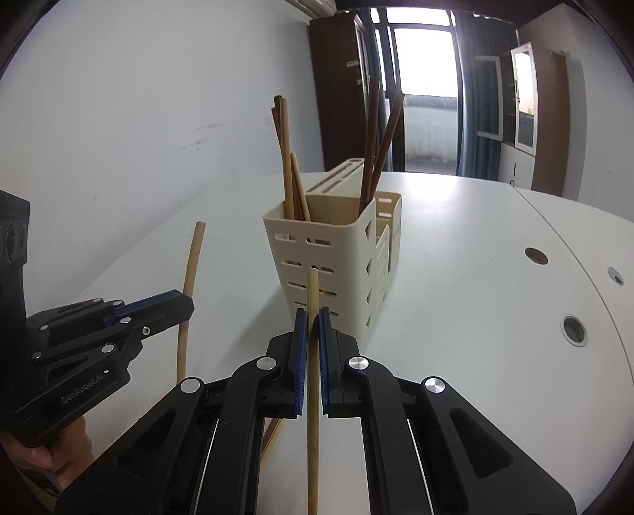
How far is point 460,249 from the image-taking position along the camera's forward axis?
14.69 inches

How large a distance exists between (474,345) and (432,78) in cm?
315.8

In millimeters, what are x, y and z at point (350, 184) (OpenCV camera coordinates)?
(35, -77, 241)

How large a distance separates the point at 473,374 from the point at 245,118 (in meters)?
1.359

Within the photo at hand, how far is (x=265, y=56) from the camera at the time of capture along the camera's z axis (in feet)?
3.565

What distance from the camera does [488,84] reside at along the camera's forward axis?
163.5 cm

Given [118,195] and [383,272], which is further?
[118,195]

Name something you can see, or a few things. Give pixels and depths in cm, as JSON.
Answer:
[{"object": "holder", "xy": [329, 246], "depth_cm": 16.5}]

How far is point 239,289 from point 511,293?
1.369 feet

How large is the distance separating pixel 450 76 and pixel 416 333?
3196mm

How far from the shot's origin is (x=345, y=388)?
72mm

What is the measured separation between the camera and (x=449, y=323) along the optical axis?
0.850ft

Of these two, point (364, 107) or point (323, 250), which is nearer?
point (323, 250)

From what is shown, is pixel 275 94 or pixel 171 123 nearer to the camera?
pixel 171 123

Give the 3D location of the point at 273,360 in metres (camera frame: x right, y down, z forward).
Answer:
(-0.016, 0.036, 0.081)

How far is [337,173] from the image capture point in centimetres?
25.6

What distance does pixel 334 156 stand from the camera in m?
2.128

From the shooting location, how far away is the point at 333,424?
0.609 feet
